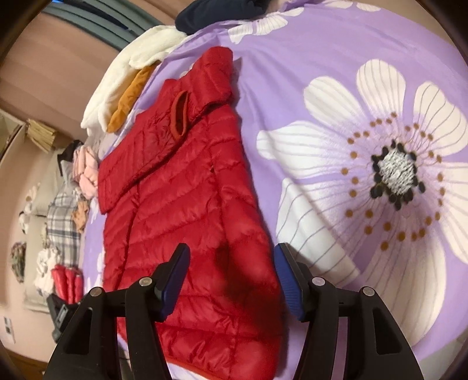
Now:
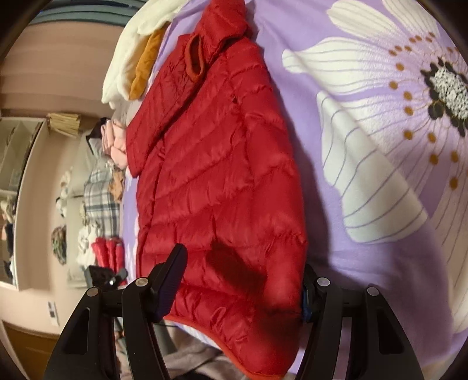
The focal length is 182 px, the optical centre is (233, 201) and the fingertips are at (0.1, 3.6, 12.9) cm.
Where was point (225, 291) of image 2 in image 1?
[201, 328]
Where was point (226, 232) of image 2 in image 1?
[202, 282]
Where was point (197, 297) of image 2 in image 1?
[174, 335]
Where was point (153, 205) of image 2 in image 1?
[126, 249]
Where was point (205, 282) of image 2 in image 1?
[181, 322]
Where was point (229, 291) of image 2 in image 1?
[206, 328]
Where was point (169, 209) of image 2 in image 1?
[143, 256]
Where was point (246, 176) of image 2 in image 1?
[221, 239]
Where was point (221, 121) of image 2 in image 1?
[198, 186]
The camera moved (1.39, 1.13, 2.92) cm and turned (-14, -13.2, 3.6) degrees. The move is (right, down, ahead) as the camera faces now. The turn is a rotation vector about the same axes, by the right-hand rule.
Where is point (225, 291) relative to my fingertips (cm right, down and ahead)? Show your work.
Same point in image 1: (201, 328)
Lens distortion: too large to triangulate
Estimated depth ≈ 11.2 cm
Right of the camera ≈ -0.6 cm
Down from the camera ≈ 6.1 cm
Offset = (right, down, depth) − fingertips = (-0.6, 6.1, 11.2) − (0.1, 3.6, 12.9) = (-0.7, 2.5, -1.7) cm
Would the fingertips close on that exact spot? no
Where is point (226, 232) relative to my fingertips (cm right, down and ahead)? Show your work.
Same point in image 1: (202, 282)
Lens distortion: too large to triangulate
Estimated depth ≈ 12.4 cm
Right of the camera = (x − centre x) × depth ÷ focal length = (226 − 233) × 12.4 ÷ 182 = -0.5 cm
Down from the camera = (y − centre y) × depth ÷ focal length = (232 − 201) × 12.4 ÷ 182 = 2.1 cm
Offset = (right, down, depth) − fingertips = (-0.5, 2.1, 12.4) − (0.1, 3.6, 12.9) = (-0.6, -1.5, -0.5) cm
Would the fingertips close on that exact spot? maybe
